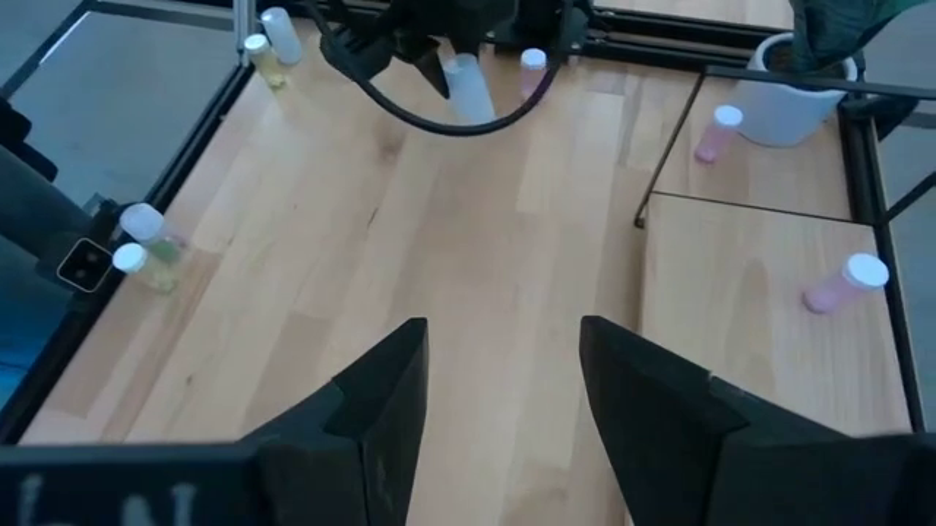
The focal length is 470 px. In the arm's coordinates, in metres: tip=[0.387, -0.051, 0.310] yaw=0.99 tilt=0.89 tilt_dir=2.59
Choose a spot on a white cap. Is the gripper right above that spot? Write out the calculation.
White cap: pixel (866, 272)
Spot straight below the gripper: (493, 476)
Gap right in the image ≈ 0.271 m
Gap up in the image ≈ 0.121 m
Image right, in the arm's axes = (cos(yaw), sin(yaw)) = (cos(0.99), sin(0.99)) = (0.549, 0.836)
Image up, in the arm's axes = (-sin(yaw), cos(yaw)) = (-0.836, 0.549)
Move = gap right · image right + gap up · image up = 0.271 · (0.549, 0.836) + 0.121 · (-0.836, 0.549) = (0.048, 0.293) m
Target = tip + move = (0.387, -0.051) + (0.048, 0.293) = (0.435, 0.242) m
Length of the move = √(0.048² + 0.293²) = 0.297 m
Lined up (within 0.02 m)? 0.297 ≥ 0.02, so no
